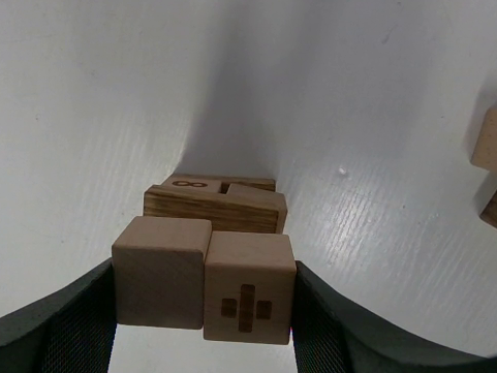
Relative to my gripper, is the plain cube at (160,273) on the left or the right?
Left.

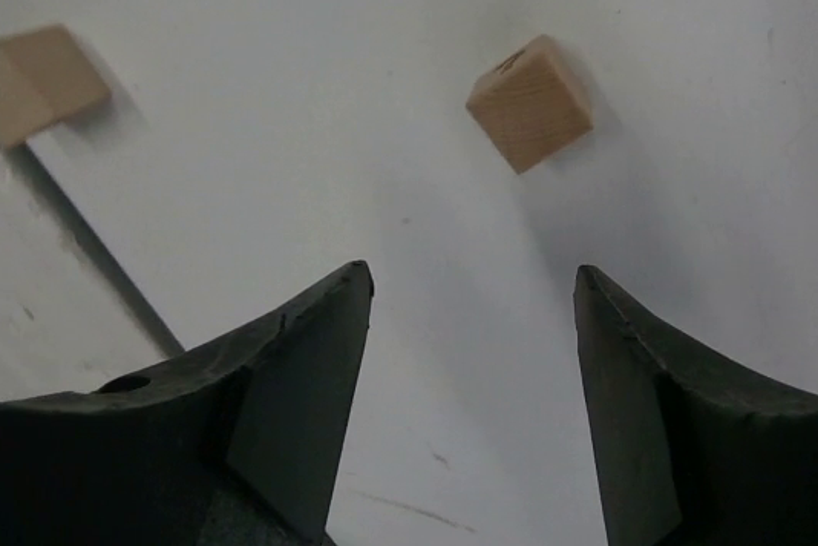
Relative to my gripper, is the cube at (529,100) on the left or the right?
Right.

